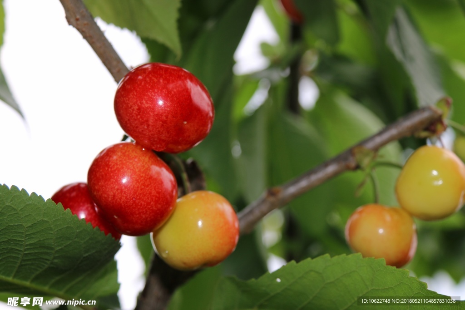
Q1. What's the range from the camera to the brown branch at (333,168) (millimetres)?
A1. 207 mm

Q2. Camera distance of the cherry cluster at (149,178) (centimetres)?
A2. 16.1 cm

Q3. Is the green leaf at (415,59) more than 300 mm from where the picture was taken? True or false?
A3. False

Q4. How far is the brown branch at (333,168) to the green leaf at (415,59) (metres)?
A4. 0.054 m

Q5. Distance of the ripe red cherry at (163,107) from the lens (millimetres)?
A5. 161 mm

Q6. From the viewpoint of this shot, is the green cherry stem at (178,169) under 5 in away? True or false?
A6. False

